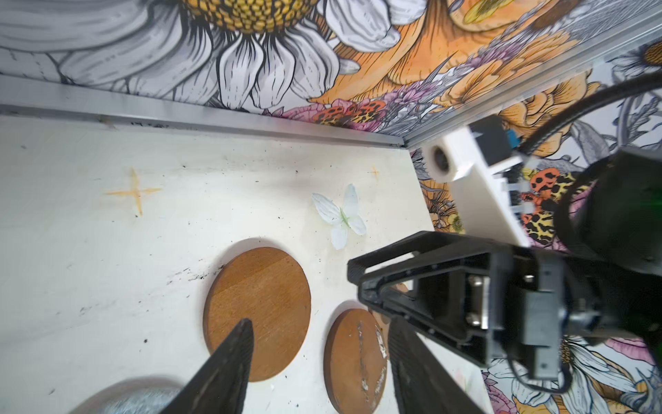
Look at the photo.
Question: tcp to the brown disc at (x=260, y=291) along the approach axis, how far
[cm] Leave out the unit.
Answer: 10.4

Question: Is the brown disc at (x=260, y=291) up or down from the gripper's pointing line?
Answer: down

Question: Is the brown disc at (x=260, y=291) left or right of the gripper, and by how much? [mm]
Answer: left by 58

